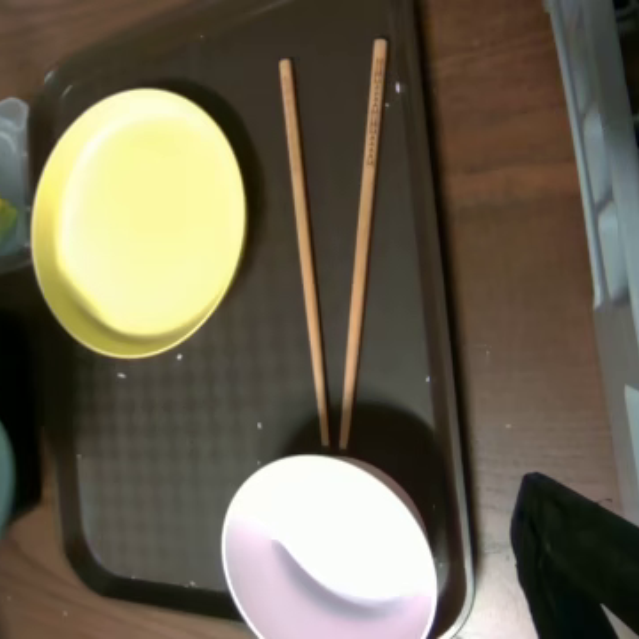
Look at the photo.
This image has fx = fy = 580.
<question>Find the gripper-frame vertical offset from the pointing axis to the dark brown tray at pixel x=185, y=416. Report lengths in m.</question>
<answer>down: 0.157</answer>
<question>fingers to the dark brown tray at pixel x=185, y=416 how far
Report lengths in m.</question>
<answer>0.308</answer>
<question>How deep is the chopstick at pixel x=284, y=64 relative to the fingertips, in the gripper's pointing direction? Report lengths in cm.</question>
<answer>31.8</answer>
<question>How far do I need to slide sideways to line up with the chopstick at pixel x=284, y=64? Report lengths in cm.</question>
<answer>right: 2.7</answer>
